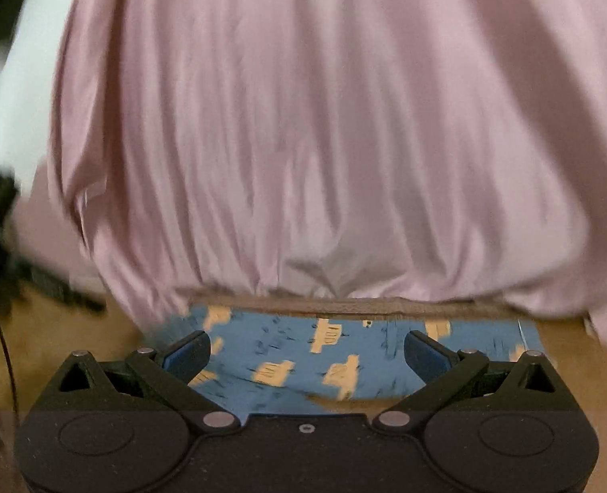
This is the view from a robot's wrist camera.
The camera depth at pixel (415, 144) is 0.460m.
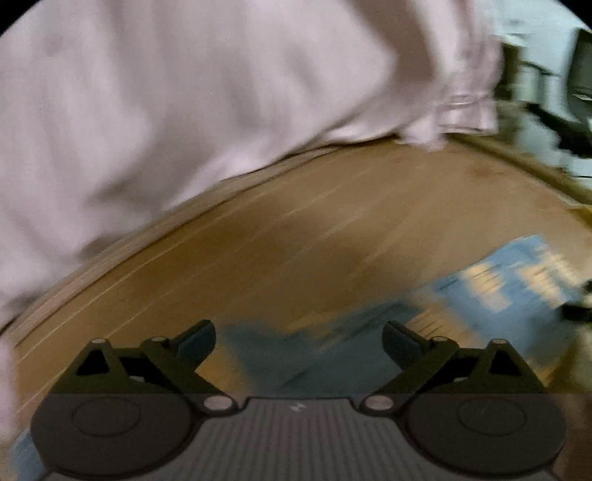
The camera depth at pixel (489, 253) is 0.299m.
